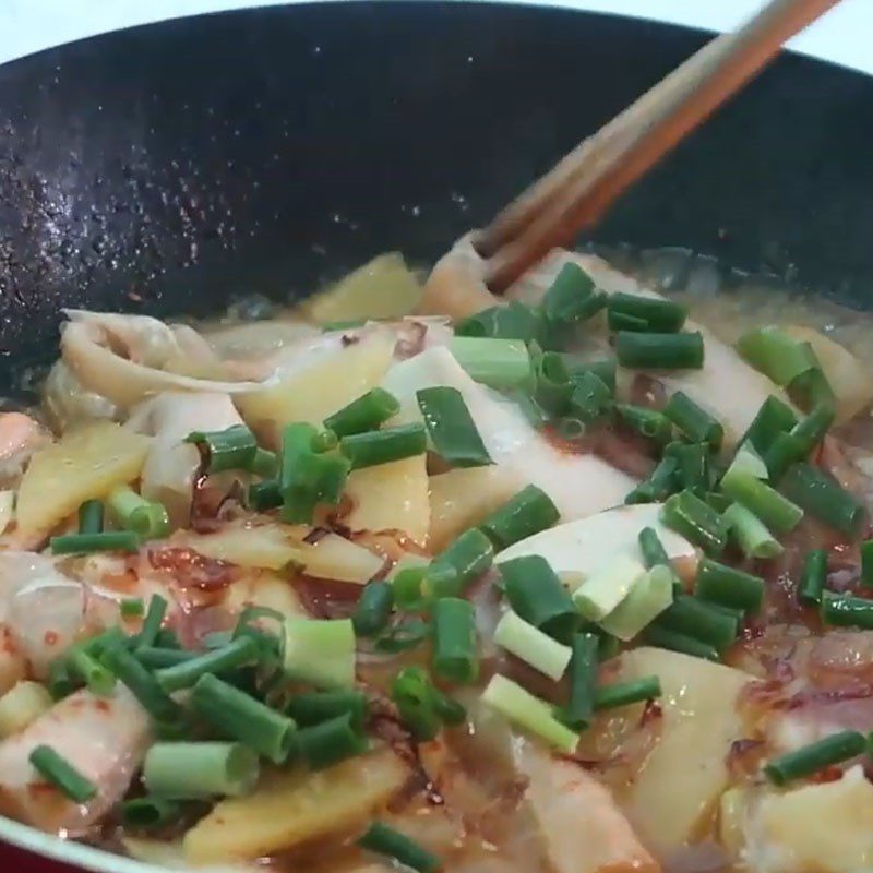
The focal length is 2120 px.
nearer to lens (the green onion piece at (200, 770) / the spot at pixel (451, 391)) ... the green onion piece at (200, 770)
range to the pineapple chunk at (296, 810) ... 38.5 cm
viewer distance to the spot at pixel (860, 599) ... 43.0 cm
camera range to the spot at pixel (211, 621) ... 41.4 cm
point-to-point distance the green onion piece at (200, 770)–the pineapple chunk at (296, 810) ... 1.9 cm
